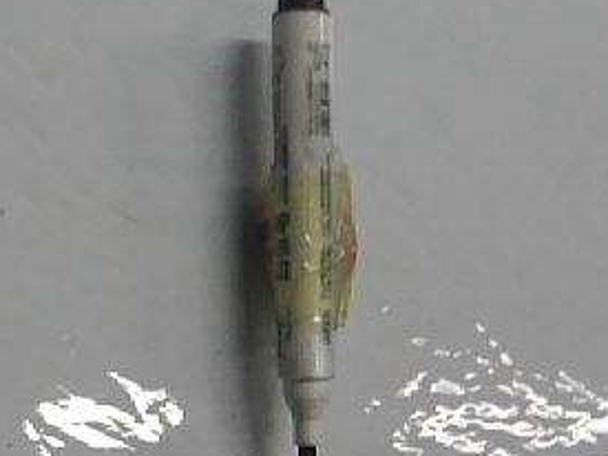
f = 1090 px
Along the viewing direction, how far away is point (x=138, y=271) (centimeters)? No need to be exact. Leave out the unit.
28
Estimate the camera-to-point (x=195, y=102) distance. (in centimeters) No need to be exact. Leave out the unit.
30
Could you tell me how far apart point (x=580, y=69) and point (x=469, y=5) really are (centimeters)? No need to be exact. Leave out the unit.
4
